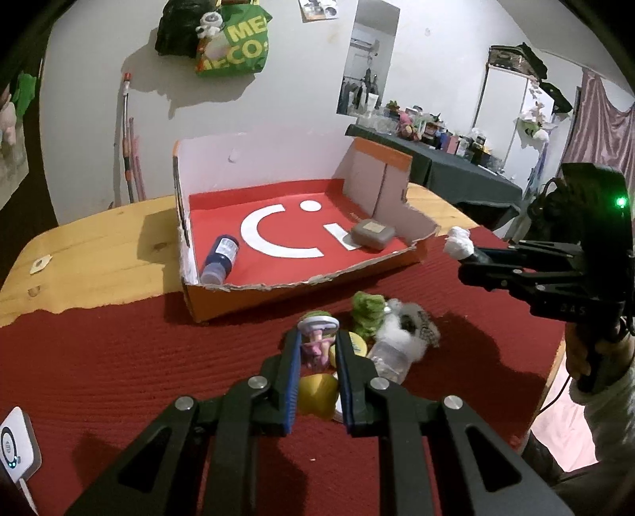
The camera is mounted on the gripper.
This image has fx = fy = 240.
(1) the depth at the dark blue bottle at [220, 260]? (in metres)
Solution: 0.218 m
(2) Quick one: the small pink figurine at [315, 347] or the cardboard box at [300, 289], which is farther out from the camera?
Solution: the cardboard box
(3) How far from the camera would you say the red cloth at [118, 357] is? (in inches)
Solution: 5.9 in
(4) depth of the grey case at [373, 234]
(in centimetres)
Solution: 29.4 cm
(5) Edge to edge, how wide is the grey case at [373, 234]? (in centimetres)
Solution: 5.0 cm
